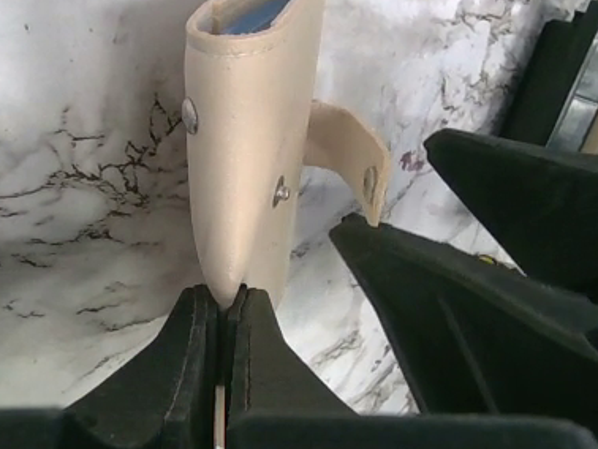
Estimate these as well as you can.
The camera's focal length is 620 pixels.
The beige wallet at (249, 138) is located 1.9 inches from the end effector's fingertips.
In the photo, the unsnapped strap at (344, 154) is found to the right of the gripper.
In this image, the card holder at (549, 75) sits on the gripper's right.
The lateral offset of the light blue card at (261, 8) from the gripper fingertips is 0.3 inches right.
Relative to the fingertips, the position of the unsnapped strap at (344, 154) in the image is higher.
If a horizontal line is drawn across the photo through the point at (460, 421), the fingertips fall above it.
